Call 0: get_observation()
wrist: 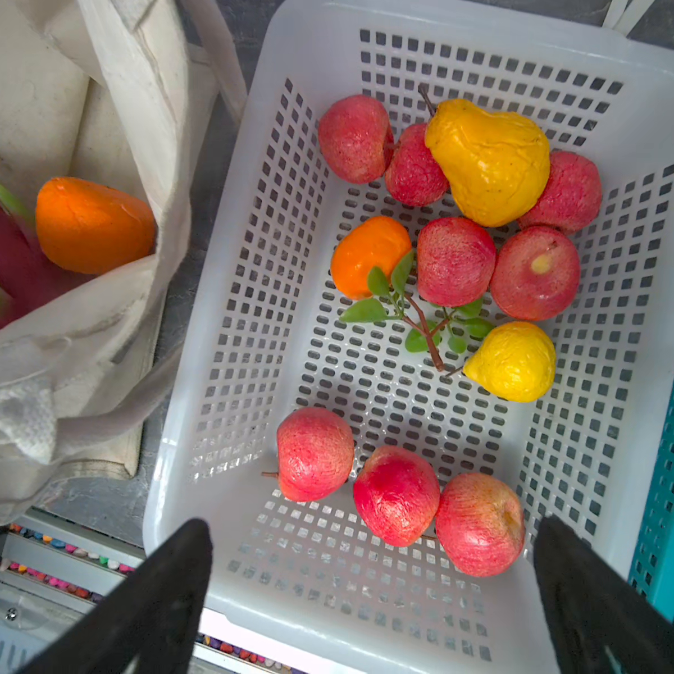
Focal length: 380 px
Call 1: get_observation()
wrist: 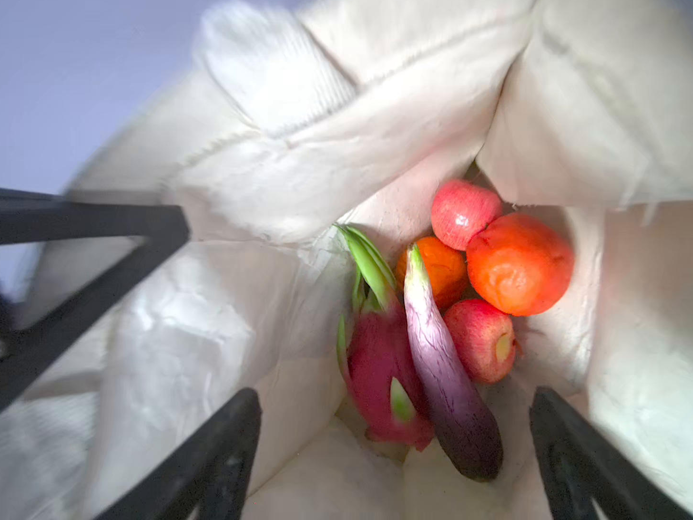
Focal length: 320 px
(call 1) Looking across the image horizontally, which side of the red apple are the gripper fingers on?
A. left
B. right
A
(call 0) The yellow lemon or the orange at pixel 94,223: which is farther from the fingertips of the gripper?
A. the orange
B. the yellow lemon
A
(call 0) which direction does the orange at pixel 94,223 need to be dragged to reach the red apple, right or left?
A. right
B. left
A
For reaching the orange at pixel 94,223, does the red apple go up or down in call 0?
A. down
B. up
B
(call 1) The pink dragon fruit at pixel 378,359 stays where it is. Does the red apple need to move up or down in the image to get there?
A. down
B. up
A
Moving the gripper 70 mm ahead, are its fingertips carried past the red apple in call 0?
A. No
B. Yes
A
